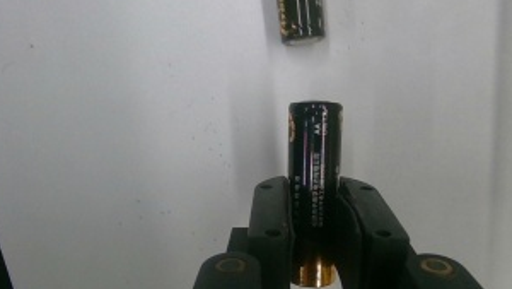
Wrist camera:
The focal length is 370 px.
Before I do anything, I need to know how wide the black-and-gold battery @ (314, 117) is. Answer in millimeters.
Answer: 12 millimeters
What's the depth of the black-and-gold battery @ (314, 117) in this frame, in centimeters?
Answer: 9.0 centimeters
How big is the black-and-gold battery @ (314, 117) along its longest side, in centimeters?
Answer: 4.9 centimeters
